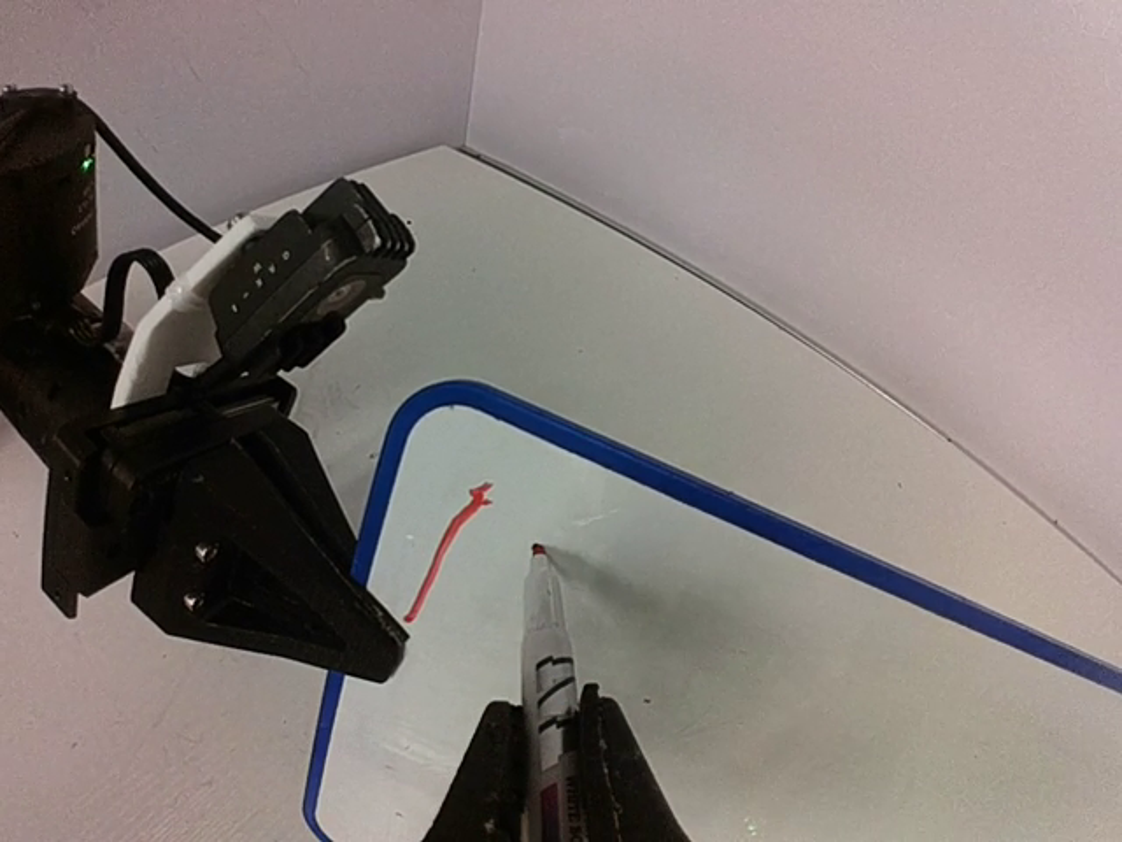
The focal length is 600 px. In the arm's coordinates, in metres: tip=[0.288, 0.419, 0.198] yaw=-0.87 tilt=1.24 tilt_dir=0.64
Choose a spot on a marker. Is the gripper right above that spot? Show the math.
Marker: pixel (551, 658)
Spot straight below the gripper: (562, 724)
Error right in the image ≈ -0.002 m
Error up in the image ≈ 0.011 m
Image right, in the arm's axes = (cos(yaw), sin(yaw)) = (cos(-0.87), sin(-0.87)) = (0.645, -0.764)
Image up, in the arm's axes = (-sin(yaw), cos(yaw)) = (0.764, 0.645)
Move = error right × image right + error up × image up = -0.002 × (0.645, -0.764) + 0.011 × (0.764, 0.645) = (0.007, 0.009) m
Target = tip + move = (0.288, 0.419) + (0.007, 0.009) = (0.295, 0.428) m
Distance to move = √(0.007² + 0.009²) = 0.011 m
Lined up (within 0.02 m)? 0.011 < 0.02, so yes
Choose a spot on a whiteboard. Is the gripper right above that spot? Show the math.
Whiteboard: pixel (824, 685)
Spot straight below the gripper: (562, 724)
Error right in the image ≈ 0.071 m
Error up in the image ≈ 0.015 m
Image right, in the arm's axes = (cos(yaw), sin(yaw)) = (cos(-0.87), sin(-0.87)) = (0.645, -0.764)
Image up, in the arm's axes = (-sin(yaw), cos(yaw)) = (0.764, 0.645)
Move = error right × image right + error up × image up = 0.071 × (0.645, -0.764) + 0.015 × (0.764, 0.645) = (0.057, -0.045) m
Target = tip + move = (0.288, 0.419) + (0.057, -0.045) = (0.345, 0.374) m
Distance to move = √(0.057² + (-0.045)²) = 0.073 m
Lined up (within 0.02 m)? 0.073 ≥ 0.02, so no
